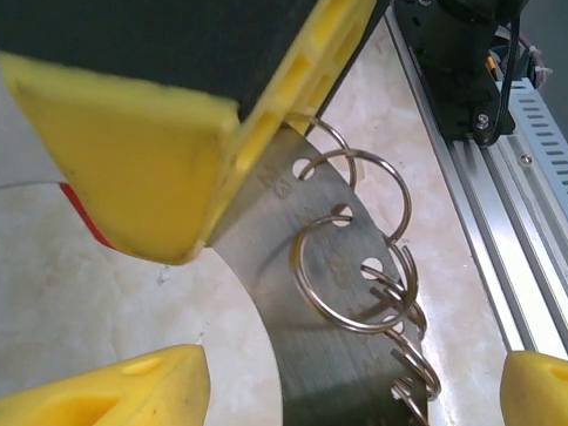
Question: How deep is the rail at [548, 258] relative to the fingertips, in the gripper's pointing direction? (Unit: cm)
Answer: 22.7 cm.

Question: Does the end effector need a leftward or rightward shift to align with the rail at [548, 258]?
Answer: Easy: right.

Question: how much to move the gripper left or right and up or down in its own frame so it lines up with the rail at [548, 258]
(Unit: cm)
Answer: Move the gripper 14.6 cm to the right and 11.9 cm down.

